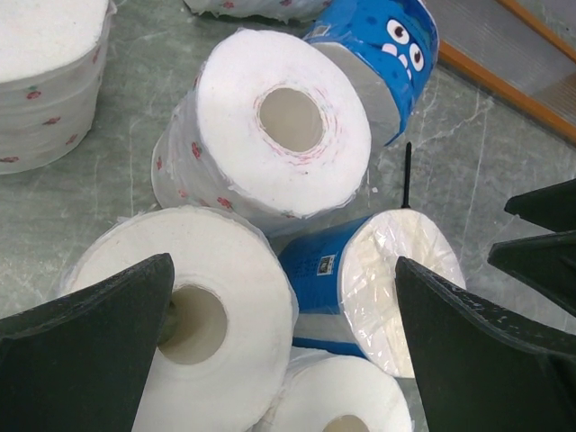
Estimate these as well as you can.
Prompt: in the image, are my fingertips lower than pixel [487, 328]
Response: No.

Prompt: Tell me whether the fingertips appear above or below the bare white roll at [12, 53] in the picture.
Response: In the picture, the fingertips are below the bare white roll at [12, 53].

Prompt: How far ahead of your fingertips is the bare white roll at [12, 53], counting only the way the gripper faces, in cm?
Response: Close to 6.3 centimeters.

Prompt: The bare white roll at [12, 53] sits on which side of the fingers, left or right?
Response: Hmm, left.

